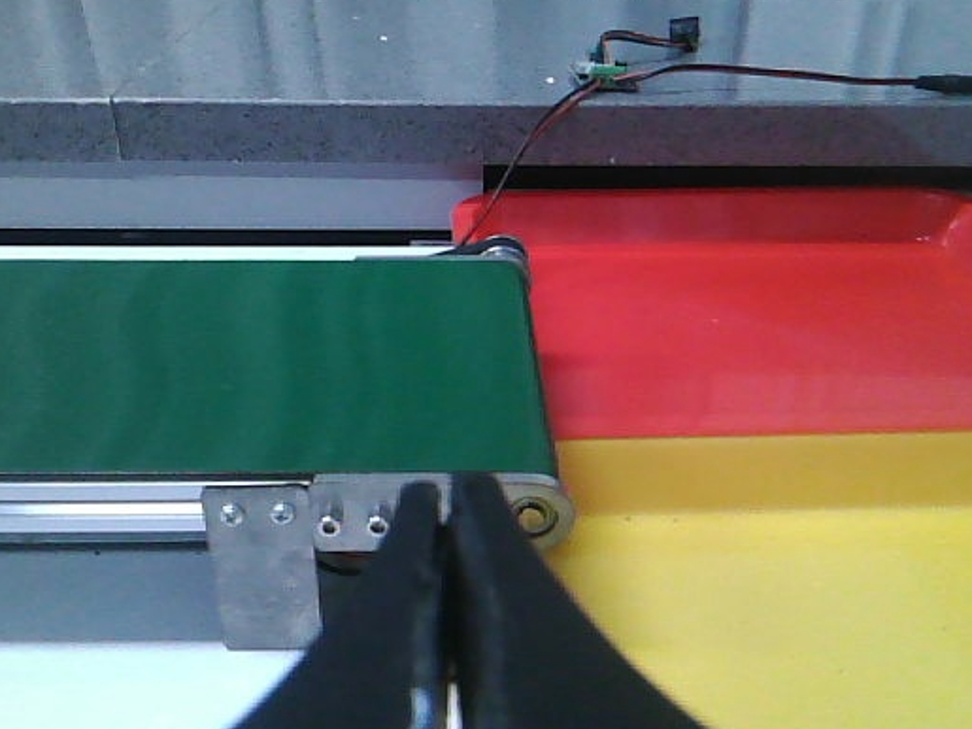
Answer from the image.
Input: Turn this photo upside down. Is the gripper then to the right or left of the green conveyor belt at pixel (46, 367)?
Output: left
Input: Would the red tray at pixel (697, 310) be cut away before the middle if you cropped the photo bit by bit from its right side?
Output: yes
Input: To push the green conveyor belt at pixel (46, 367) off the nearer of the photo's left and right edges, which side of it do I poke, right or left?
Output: right
